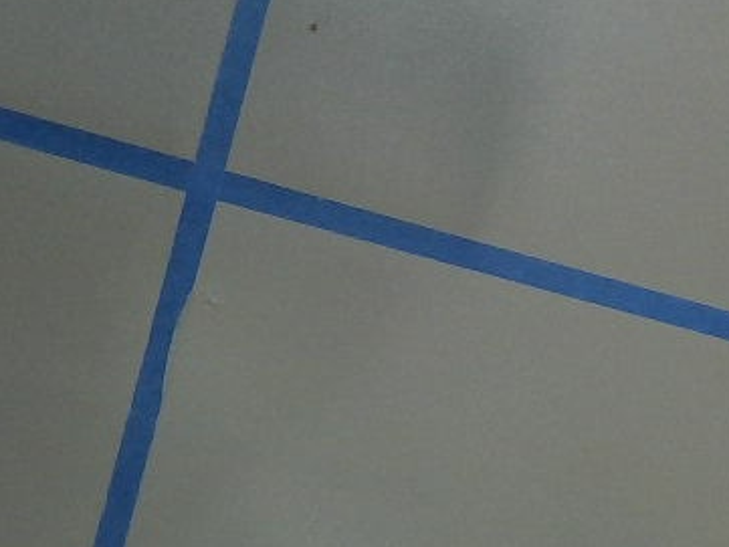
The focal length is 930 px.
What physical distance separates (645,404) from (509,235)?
79mm

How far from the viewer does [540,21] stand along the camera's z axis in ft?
1.046

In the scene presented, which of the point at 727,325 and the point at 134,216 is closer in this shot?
the point at 134,216

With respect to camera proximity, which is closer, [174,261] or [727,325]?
[174,261]

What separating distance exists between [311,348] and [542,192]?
95 millimetres

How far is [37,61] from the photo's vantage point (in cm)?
30.1

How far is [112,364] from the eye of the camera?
0.307 metres

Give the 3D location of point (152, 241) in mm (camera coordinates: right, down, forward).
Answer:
(-69, -10, 307)

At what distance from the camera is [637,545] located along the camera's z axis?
33.1 centimetres

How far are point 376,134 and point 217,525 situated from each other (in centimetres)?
14.2

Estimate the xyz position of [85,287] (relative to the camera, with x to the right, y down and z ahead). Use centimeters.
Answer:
(-9.0, 0.5, 30.5)

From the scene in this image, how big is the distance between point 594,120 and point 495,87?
36 mm

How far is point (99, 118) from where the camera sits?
30.4 centimetres

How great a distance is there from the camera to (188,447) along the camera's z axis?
311mm

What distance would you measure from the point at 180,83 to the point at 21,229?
0.226 feet

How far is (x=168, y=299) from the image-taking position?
30.8 centimetres

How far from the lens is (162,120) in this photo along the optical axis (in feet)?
1.004

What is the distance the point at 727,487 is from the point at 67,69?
0.269m

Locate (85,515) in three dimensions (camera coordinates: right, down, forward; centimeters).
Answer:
(-9.2, 8.0, 30.7)

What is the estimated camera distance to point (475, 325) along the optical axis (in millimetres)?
320
